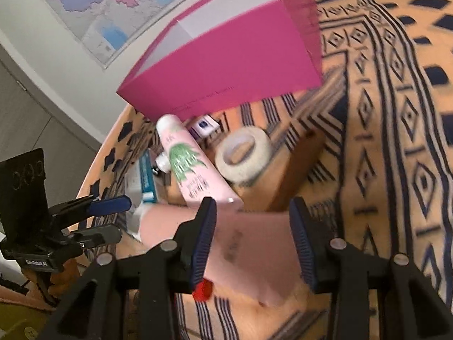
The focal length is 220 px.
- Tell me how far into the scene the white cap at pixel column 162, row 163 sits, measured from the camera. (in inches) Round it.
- around 10 in
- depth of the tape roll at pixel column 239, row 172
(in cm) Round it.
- around 20 cm
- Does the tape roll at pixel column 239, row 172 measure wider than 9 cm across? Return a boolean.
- false
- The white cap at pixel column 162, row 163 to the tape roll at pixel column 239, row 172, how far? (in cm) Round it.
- around 12 cm
